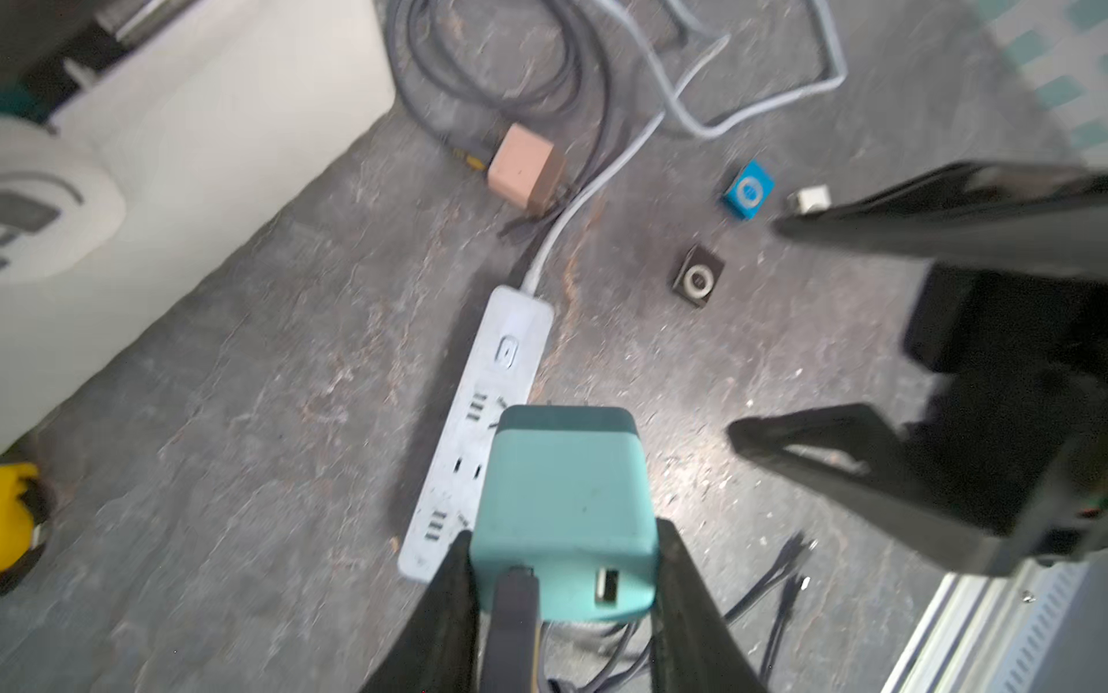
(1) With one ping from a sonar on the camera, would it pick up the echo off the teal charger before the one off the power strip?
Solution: Yes.
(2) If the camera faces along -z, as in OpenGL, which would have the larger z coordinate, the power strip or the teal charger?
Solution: The teal charger.
